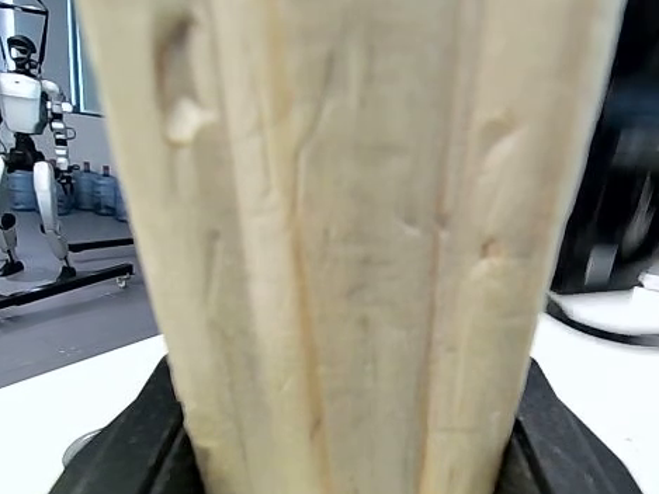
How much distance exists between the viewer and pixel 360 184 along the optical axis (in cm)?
4.6

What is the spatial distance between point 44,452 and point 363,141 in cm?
35.6

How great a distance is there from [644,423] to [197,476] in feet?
1.70

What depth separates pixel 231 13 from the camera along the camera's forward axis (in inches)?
1.66

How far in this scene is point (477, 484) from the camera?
0.06m

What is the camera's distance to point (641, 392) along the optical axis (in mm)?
475

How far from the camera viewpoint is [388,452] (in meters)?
0.06

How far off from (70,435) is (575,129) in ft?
1.24

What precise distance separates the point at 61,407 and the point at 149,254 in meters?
0.37

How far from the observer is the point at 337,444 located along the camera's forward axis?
2.18 inches

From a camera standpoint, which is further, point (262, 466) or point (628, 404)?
point (628, 404)

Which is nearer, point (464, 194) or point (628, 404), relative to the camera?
point (464, 194)

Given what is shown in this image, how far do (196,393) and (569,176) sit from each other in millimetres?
52

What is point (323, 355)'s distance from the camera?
5.2cm

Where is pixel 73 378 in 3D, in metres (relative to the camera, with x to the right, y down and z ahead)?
(-0.227, 0.118, 0.387)

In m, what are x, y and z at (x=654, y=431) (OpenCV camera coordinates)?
(0.332, 0.188, 0.397)

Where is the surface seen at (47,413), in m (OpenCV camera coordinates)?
(-0.220, 0.131, 0.337)

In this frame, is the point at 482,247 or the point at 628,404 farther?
the point at 628,404

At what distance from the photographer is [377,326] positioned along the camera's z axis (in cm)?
5.0

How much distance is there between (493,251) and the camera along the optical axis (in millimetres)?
48
